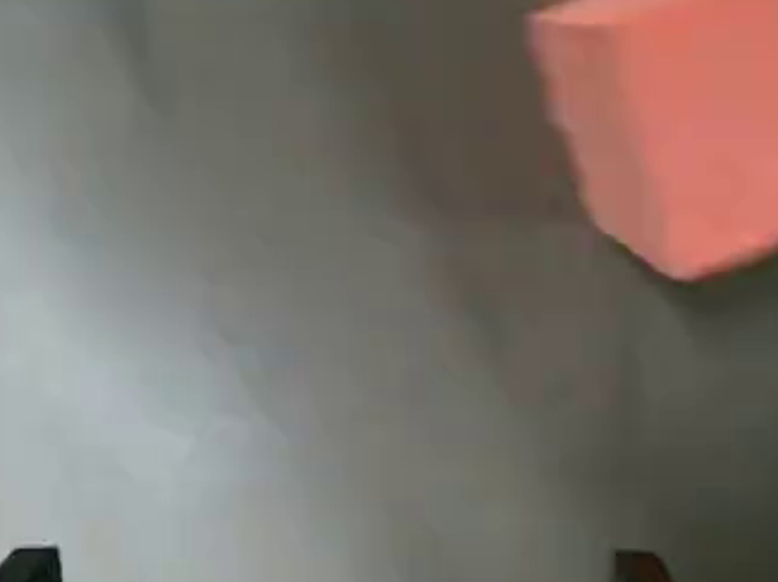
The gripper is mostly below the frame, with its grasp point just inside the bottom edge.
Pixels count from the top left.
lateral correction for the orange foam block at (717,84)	Right
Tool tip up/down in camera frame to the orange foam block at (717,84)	Up
